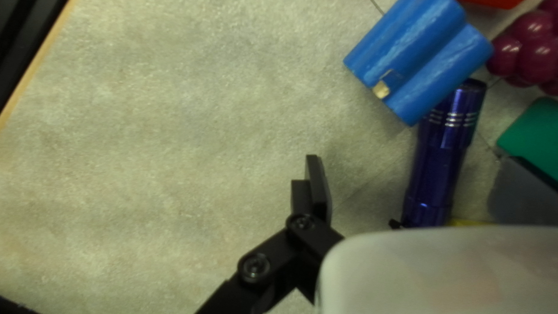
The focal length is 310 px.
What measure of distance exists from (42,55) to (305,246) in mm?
151

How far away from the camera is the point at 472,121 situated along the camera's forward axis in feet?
0.467

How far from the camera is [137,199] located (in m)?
0.187

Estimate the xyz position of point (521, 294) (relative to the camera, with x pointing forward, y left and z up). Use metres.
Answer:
(0.064, -0.050, -0.028)

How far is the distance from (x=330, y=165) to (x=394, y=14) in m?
0.084

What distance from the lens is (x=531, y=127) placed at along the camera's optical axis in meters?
0.156

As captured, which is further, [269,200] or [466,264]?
[269,200]

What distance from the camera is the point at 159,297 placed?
227 mm

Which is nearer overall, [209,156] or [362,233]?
[209,156]

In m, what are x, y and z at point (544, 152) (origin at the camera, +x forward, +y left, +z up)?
(0.145, -0.124, 0.002)

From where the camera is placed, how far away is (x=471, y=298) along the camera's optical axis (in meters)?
0.064

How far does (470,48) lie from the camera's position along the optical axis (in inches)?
4.49

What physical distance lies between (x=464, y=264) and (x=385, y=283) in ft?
0.064

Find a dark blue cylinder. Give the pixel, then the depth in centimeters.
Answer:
[440,160], 15.3 centimeters

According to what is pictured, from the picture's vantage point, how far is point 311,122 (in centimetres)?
16.5

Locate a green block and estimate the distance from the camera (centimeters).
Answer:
(534, 137), 15.2 centimeters

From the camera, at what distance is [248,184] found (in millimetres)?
183

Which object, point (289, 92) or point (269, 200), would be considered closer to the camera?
point (289, 92)

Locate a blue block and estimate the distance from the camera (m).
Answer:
(419, 55), 0.116 m

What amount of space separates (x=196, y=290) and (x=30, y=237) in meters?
0.112
